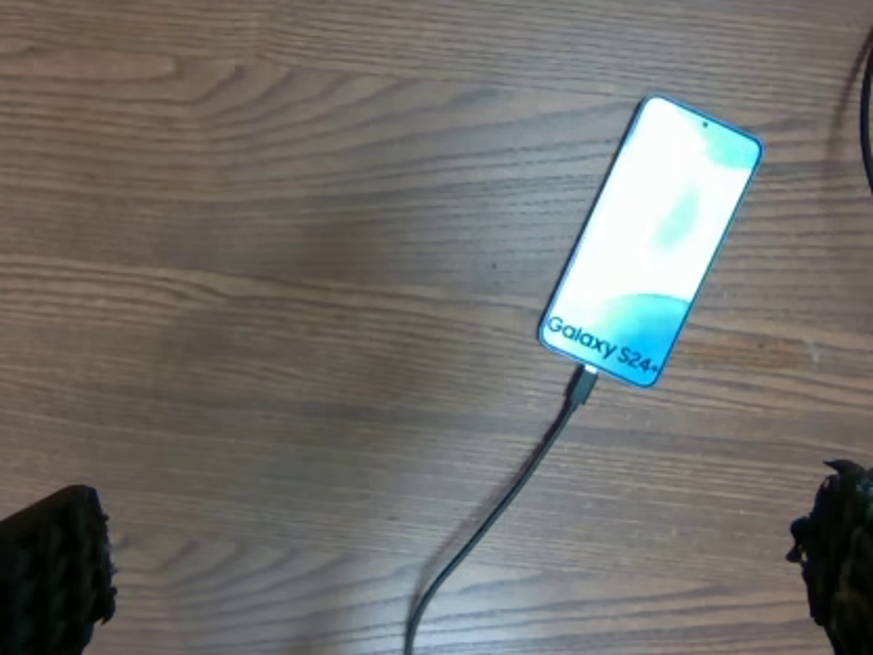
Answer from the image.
To line the gripper up with the phone at (680, 175), it needs to move 13.9 centimetres to the right.
Ignoring sideways offset, the phone at (680, 175) is ahead of the fingertips along the gripper's axis by 30.6 centimetres.
